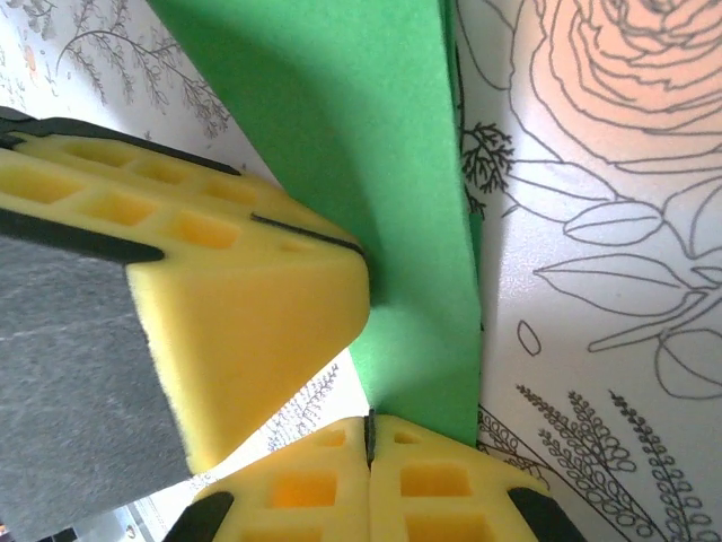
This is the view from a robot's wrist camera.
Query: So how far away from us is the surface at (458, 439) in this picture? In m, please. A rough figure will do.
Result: 0.08m or so.
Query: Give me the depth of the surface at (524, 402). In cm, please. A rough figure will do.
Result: The surface at (524, 402) sits about 7cm away.
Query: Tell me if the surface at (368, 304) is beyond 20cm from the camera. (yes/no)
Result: no
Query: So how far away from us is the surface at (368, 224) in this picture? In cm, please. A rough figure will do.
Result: Roughly 8cm from the viewpoint.
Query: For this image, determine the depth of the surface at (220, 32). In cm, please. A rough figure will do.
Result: 9cm.
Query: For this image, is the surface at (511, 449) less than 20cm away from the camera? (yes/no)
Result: yes
